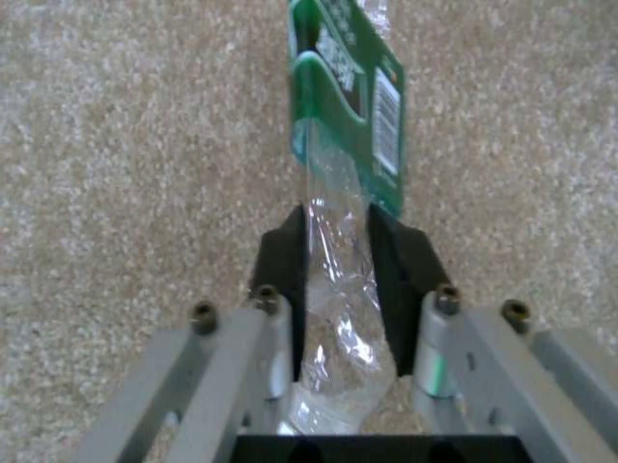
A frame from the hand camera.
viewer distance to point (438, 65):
0.16 m
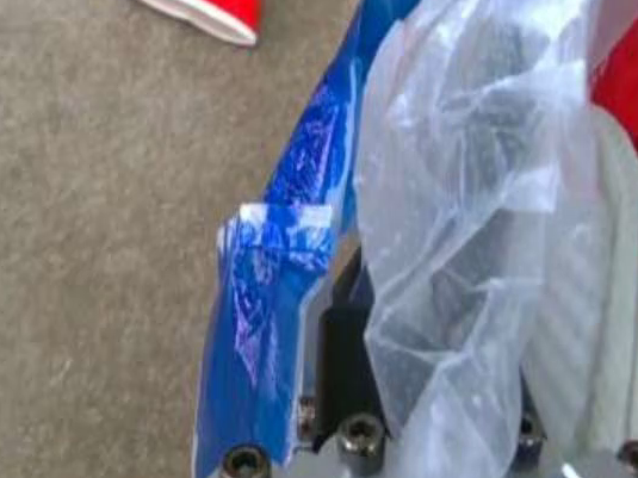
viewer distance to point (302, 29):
0.50 m
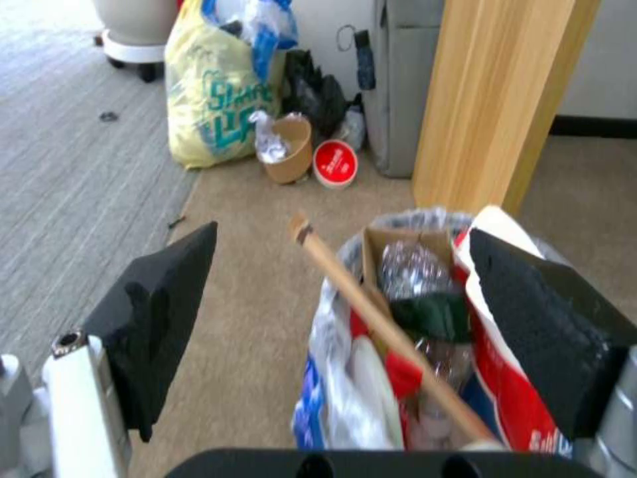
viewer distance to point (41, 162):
0.83 m
